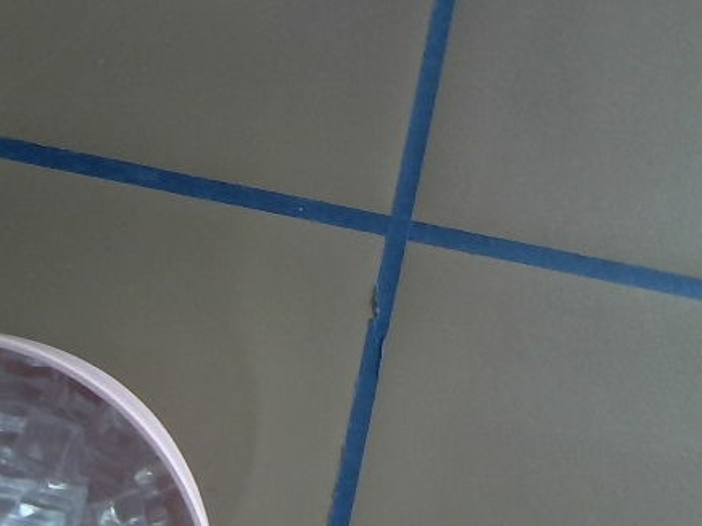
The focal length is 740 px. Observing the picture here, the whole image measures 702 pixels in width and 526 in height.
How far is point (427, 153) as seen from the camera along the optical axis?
353 millimetres

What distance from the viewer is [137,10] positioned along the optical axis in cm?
34.3

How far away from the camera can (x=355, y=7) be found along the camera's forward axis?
348mm

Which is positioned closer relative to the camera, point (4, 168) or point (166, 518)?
point (166, 518)

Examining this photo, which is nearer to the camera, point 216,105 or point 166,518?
point 166,518

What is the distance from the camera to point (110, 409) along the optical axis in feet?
1.012

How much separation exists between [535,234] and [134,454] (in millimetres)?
206

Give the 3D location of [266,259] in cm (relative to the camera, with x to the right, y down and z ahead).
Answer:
(-4.0, -0.2, 35.2)

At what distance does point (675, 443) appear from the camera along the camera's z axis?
14.45 inches

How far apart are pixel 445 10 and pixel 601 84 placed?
0.083m

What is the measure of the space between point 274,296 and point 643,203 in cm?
18.2

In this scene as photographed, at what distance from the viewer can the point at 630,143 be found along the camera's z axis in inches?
14.07

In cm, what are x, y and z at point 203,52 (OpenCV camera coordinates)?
(-7.0, -10.0, 34.6)

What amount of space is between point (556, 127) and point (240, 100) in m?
0.151

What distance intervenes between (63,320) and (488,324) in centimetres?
20.1

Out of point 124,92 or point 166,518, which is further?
point 124,92

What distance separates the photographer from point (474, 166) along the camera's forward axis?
0.354 metres

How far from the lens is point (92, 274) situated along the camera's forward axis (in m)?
0.348

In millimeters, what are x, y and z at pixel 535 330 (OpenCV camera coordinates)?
(88, 32, 360)

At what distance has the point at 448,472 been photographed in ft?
1.188
